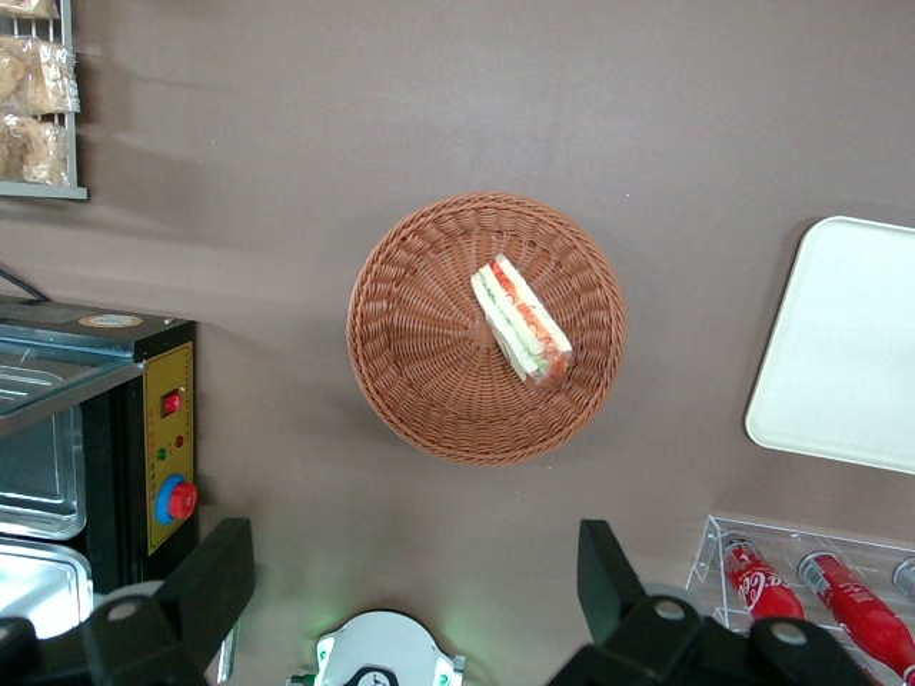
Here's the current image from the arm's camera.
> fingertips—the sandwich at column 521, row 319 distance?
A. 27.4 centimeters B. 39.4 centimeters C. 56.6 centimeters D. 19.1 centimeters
B
